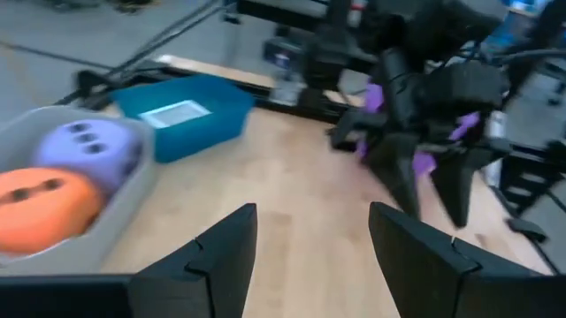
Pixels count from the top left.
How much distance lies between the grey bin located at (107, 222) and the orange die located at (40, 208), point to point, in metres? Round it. roughly 0.06 metres
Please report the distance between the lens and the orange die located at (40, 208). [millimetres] roughly 229 millimetres
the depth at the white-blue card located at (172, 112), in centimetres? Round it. roughly 46 centimetres
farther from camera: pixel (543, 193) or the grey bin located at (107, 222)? pixel (543, 193)
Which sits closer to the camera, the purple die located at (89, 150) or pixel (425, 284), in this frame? pixel (425, 284)
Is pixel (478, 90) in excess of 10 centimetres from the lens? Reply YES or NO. YES
